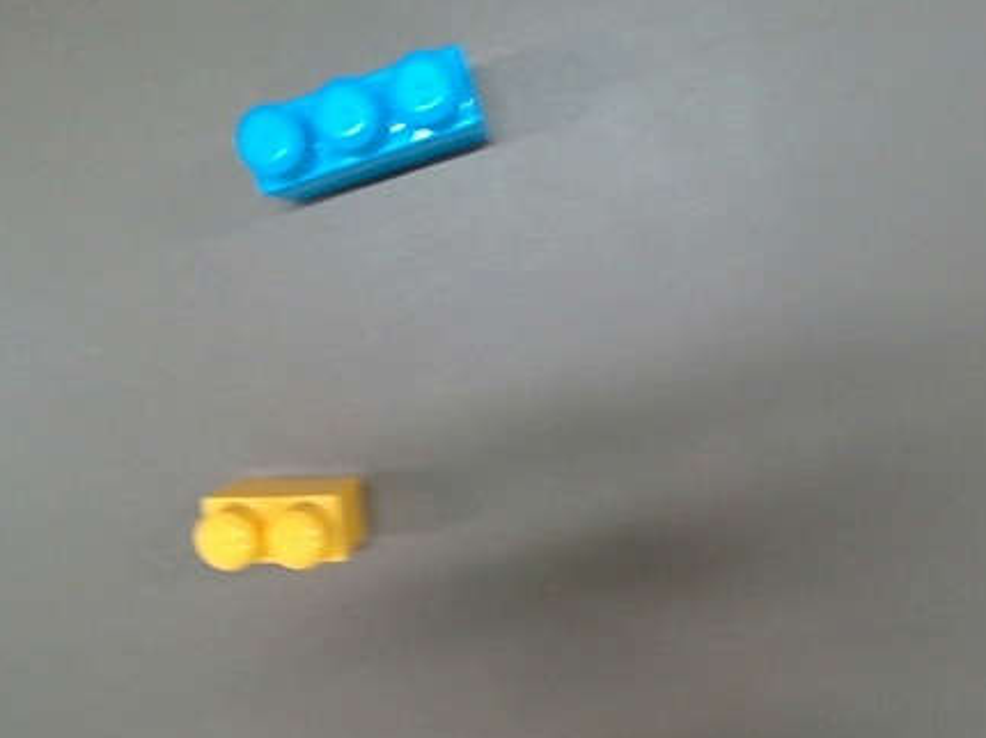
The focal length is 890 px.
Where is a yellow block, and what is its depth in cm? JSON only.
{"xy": [280, 528], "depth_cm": 38.3}
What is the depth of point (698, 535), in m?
0.418
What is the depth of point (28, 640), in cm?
45.6
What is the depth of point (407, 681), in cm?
44.6
